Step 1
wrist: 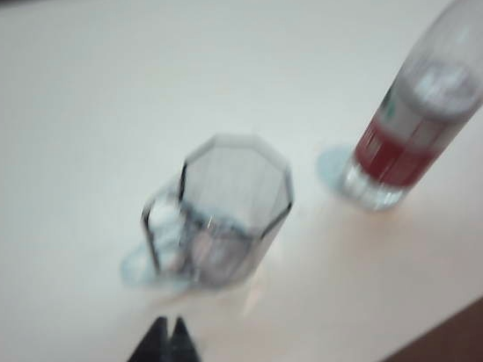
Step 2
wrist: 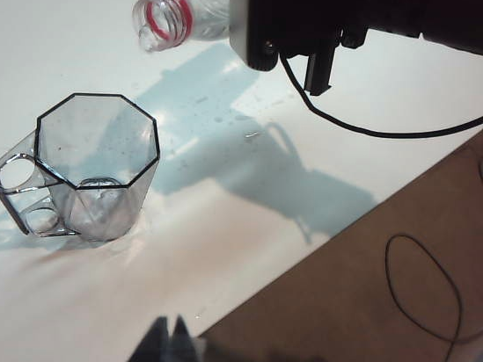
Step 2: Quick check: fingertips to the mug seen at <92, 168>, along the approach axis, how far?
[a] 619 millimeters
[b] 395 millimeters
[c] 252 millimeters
c
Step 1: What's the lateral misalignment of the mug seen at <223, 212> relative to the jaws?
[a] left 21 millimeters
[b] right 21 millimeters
b
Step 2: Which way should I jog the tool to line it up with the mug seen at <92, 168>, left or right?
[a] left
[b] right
a
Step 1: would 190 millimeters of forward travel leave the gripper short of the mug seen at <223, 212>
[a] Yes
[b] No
a
